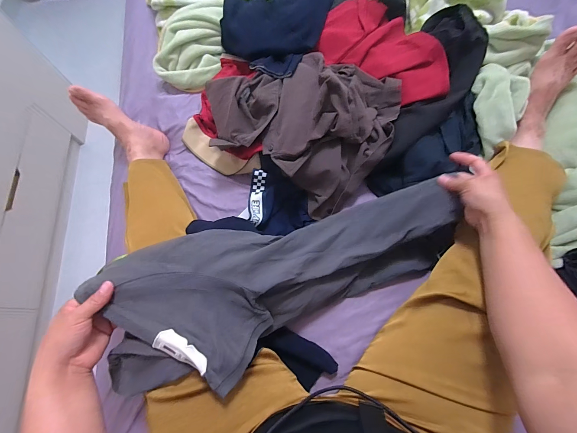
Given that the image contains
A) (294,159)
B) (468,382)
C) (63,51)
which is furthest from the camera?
(63,51)

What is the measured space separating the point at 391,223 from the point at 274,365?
321 mm

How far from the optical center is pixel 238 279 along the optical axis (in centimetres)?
40.5

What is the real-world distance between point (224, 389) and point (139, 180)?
1.414 ft

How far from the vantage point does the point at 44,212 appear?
1.008 metres

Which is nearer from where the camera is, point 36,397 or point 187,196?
point 36,397

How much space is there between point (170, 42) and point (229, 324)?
64.8 cm

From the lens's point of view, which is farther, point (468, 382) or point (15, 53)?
point (15, 53)

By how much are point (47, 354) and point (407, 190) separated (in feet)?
1.891

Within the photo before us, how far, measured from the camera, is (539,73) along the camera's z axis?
53.1 centimetres

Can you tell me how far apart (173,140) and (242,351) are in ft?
1.701

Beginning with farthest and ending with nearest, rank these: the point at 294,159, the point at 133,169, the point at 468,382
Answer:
the point at 133,169 → the point at 294,159 → the point at 468,382

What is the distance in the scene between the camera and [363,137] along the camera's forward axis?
543mm

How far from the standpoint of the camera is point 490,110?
514mm

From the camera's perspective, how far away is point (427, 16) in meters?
0.570

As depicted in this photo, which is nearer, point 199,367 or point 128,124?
point 199,367

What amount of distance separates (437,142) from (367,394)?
468 mm

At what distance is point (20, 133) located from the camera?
0.933m

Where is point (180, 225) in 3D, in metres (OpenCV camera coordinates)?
(-0.208, 0.017, 0.509)

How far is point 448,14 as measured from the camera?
538 mm

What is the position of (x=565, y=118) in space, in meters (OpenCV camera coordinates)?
(0.566, -0.200, 0.539)

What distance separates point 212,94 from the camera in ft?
1.834

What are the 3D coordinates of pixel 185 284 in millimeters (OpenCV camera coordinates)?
(-152, 99, 387)
